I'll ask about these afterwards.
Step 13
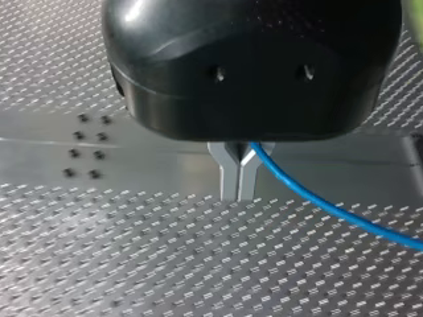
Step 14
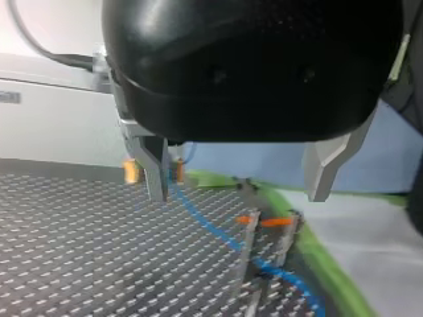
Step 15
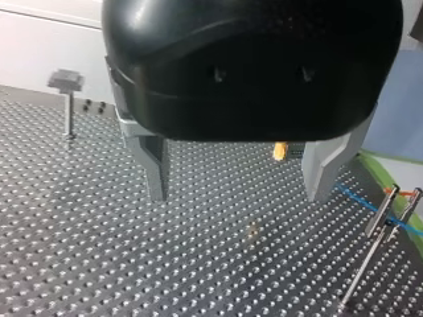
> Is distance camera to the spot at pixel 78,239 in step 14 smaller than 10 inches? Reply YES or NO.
NO
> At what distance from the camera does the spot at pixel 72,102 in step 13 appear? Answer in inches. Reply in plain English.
22.1 inches, roughly.
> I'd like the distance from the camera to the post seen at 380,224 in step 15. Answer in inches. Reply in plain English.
Maybe 15.8 inches.
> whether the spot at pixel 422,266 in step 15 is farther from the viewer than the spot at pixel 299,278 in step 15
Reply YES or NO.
YES
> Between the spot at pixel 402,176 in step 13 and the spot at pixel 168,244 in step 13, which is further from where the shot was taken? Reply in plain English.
The spot at pixel 402,176 in step 13, it's more distant.
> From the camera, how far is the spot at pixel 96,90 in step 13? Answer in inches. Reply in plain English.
About 22.8 inches from the camera.
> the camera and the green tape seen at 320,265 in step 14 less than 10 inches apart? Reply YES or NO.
NO
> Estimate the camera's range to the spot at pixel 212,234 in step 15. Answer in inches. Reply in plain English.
20.7 inches from the camera.
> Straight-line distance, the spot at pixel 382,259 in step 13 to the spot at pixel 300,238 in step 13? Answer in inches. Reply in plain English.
They're about 3.6 inches apart.
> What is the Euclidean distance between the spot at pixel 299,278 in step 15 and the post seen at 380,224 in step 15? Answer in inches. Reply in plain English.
Somewhere around 5.3 inches.
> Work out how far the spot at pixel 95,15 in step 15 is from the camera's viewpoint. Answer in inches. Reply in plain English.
About 47.7 inches.
